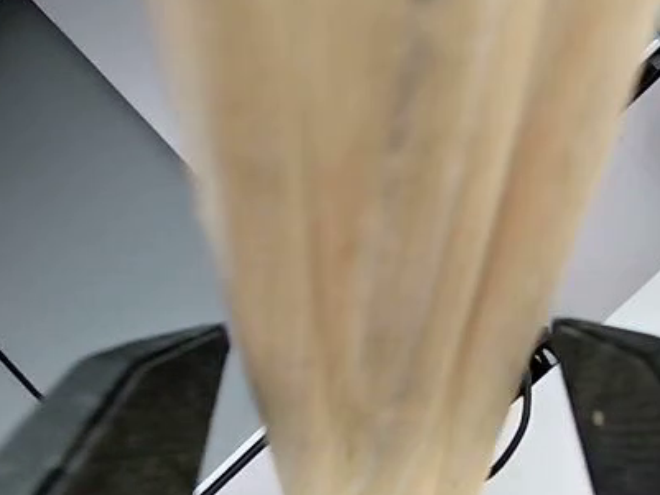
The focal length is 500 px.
I want to know how far the point at (655,5) is from the camera. Answer: Around 6.9 cm.
what is distance of the point at (657,448) to the camera Answer: 5.9 cm.
Estimate the real-world distance between the point at (507,377) and the point at (655,5). Answer: The distance is about 5.9 cm.
What's the range from the camera to the point at (127,471)? Answer: Somewhere near 6.3 cm.
Find out if the point at (394,471) is farther than 20 cm from the camera Answer: no
Taking depth into account, what's the distance between the point at (277,199) and the point at (394,471)? Answer: Around 5.9 cm, point to point.
Tell me the distance between the camera and the point at (507,377). Answer: Approximately 8.5 cm.
